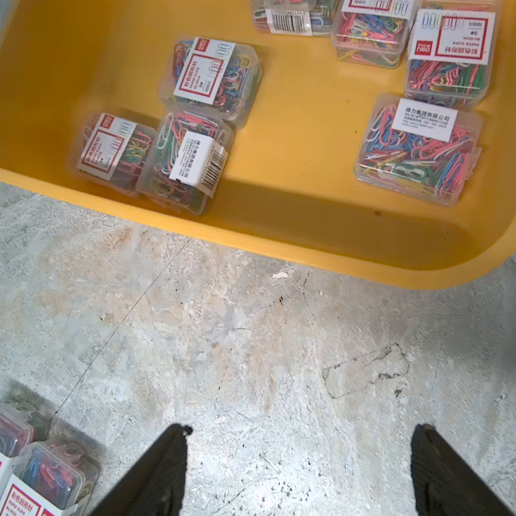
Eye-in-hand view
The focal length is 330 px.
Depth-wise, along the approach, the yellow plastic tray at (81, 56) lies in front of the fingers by 26.8 centimeters.
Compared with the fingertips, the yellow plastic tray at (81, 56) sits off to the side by 19.1 centimeters to the left.
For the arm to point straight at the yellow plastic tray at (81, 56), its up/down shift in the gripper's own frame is 11.0 centimeters up.
